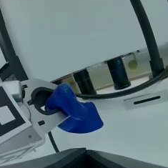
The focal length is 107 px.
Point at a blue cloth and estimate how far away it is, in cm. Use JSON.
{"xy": [74, 111], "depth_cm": 18.1}
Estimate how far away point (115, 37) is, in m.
0.658
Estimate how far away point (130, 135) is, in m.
0.280
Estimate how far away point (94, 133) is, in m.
0.318
